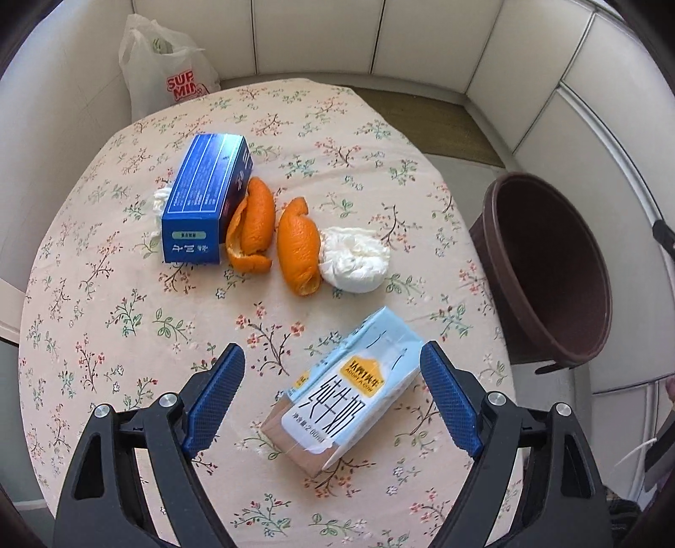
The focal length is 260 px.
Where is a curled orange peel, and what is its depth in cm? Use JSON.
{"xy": [300, 253], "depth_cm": 19.4}
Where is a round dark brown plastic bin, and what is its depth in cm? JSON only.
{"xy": [549, 270], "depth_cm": 34.1}
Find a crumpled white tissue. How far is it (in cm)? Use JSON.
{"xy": [357, 264], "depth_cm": 18.6}
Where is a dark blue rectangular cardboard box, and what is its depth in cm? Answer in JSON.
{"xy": [203, 202], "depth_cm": 19.0}
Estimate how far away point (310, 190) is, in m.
0.252
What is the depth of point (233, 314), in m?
0.199
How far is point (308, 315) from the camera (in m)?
0.205
